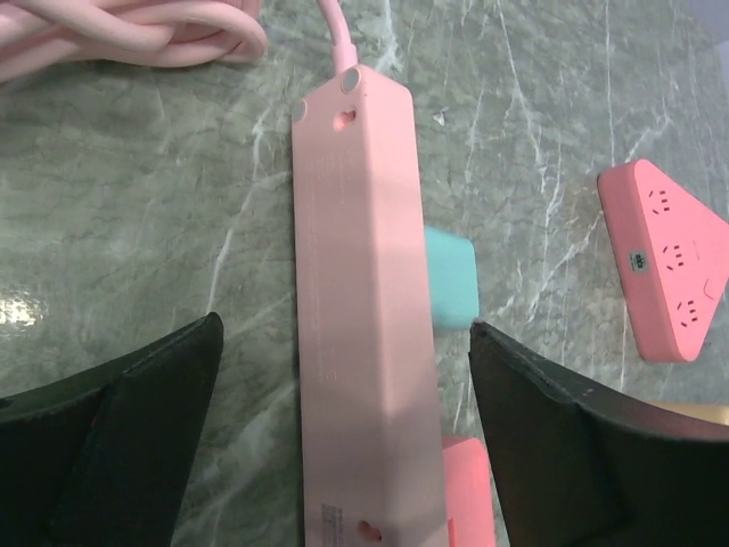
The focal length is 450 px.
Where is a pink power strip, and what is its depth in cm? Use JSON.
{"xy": [359, 308], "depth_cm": 14.4}
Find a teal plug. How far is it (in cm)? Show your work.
Position in the image: (450, 279)
Endpoints: (449, 234), (457, 328)
Size in pixels = sqrt((457 - 449)^2 + (328 - 234)^2) = 94 px
Actual size: about 3.8 cm
Distance = focal length * actual size / size in pixels = 450 * 3.8 / 94 = 18.2 cm
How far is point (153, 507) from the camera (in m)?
0.101
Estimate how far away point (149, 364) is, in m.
0.100
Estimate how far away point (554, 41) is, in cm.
34.2
